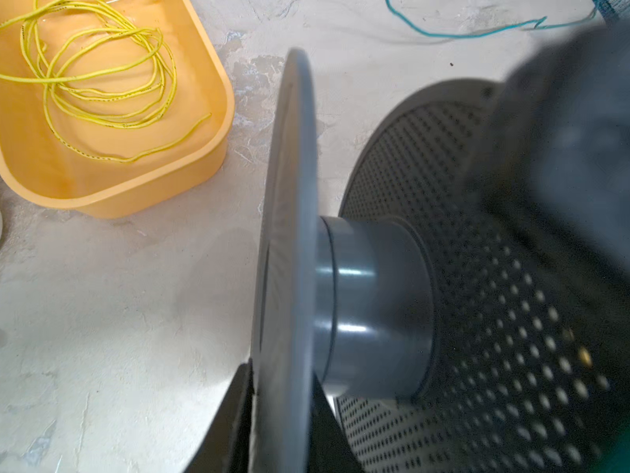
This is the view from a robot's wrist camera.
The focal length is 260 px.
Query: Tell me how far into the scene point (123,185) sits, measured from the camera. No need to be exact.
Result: The depth is 0.16 meters.
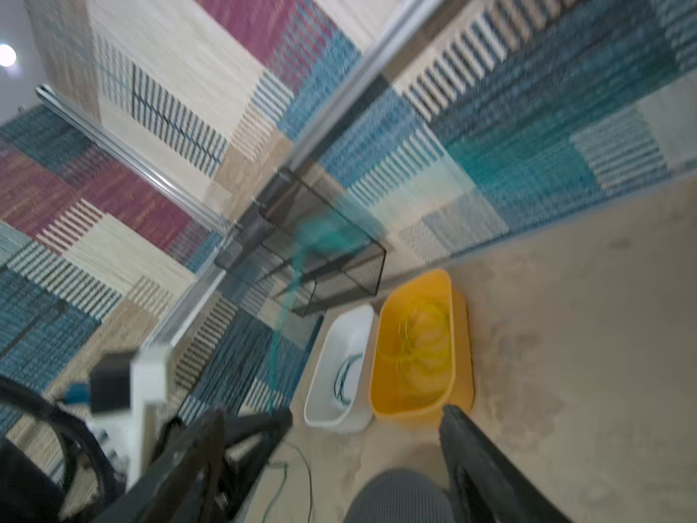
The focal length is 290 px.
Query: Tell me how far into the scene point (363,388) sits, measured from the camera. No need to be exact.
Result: The depth is 0.54 meters.
